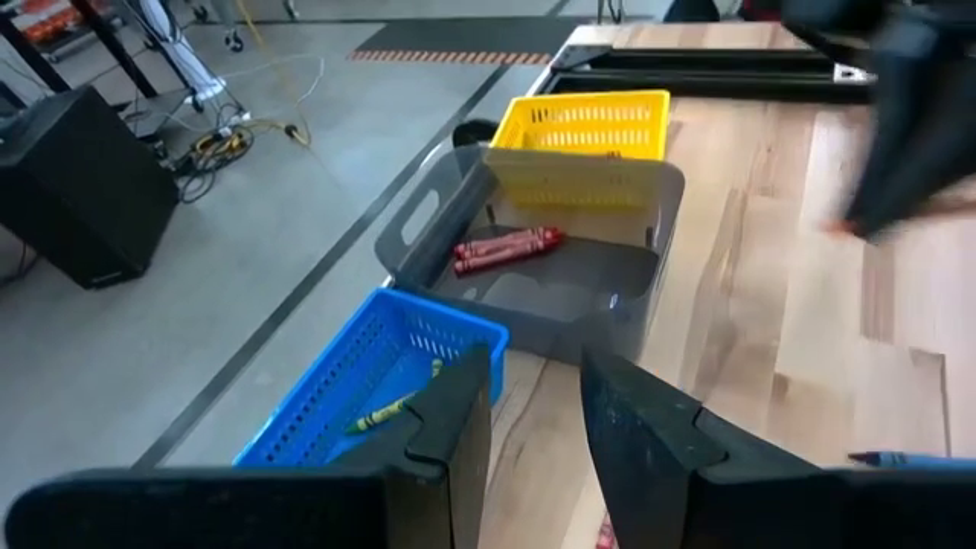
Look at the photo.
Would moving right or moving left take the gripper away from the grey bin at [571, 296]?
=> Left
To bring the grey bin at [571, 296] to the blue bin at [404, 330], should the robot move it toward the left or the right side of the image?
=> Left
